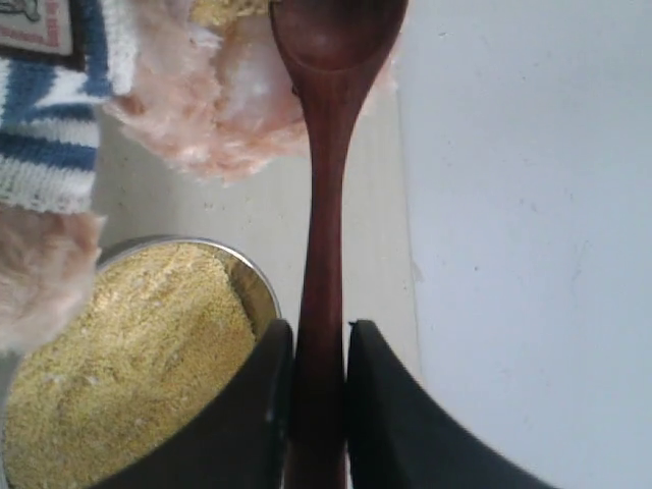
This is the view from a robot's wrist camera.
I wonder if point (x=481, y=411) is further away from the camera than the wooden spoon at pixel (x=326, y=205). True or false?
True

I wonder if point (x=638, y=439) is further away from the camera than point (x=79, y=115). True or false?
True

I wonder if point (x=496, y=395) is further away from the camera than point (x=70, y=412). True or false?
True

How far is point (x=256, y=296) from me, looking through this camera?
264 millimetres

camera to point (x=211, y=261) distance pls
250 millimetres

